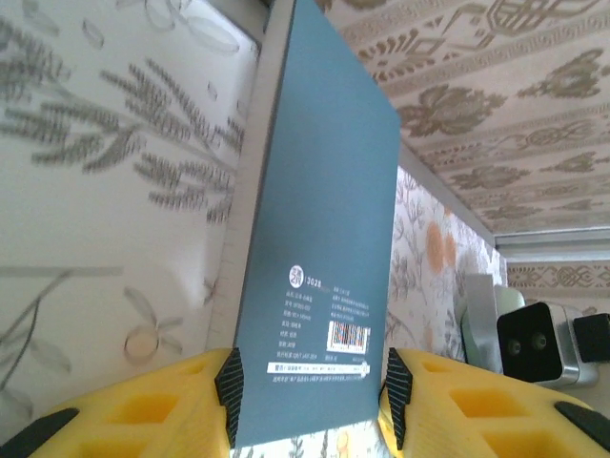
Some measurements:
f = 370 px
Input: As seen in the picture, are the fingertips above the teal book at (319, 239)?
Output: Nope.
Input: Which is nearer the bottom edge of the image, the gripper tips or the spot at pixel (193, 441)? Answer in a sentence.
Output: The spot at pixel (193, 441) is closer to the bottom edge than the gripper tips.
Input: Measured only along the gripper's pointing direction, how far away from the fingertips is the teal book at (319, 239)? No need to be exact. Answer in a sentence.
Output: The axial distance from the jaws to the teal book at (319, 239) is 0.05 metres.
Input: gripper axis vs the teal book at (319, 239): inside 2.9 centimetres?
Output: yep
